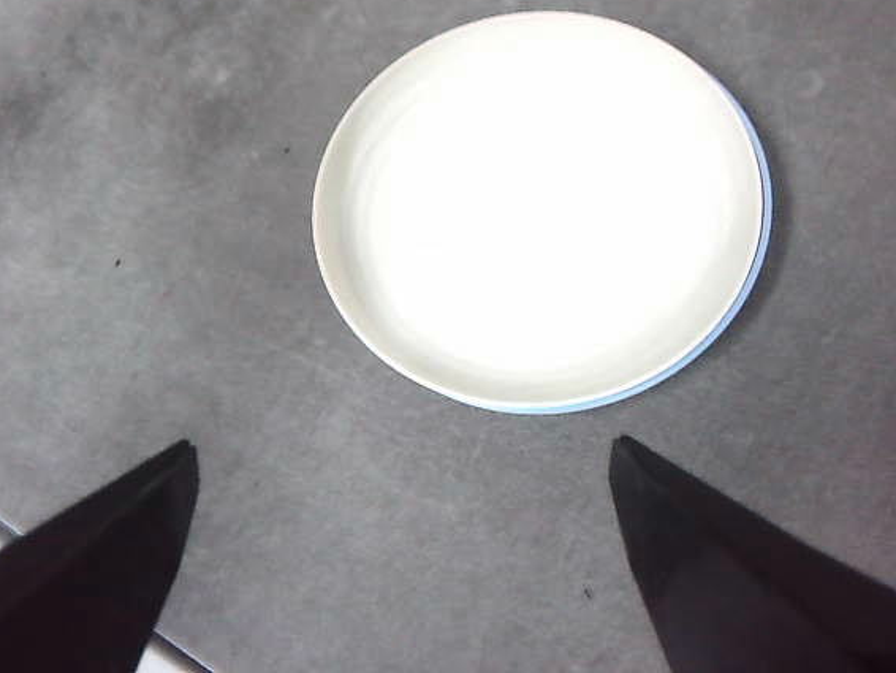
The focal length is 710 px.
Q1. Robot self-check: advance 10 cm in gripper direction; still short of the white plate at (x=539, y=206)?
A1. Yes.

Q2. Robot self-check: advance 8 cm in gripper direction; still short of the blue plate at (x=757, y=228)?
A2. Yes.

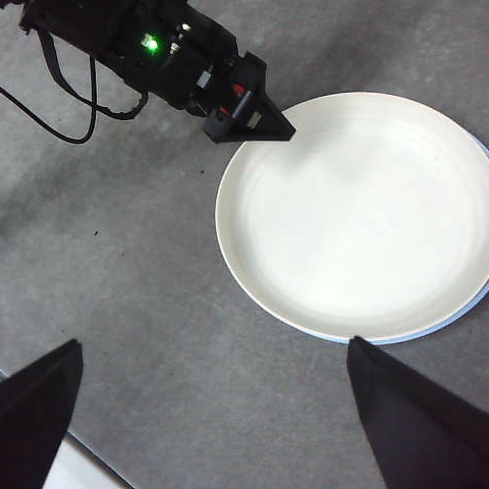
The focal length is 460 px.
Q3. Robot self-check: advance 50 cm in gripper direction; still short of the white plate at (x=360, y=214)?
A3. No.

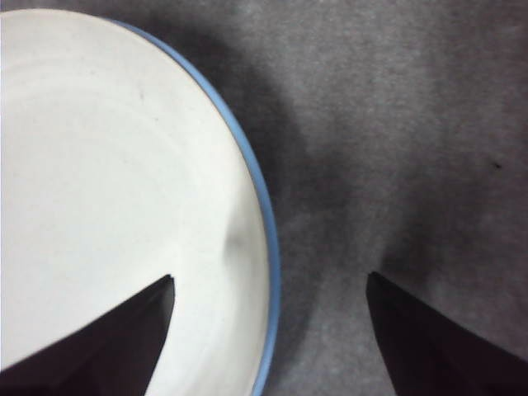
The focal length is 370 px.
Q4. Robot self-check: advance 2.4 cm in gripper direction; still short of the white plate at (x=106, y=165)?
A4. Yes.

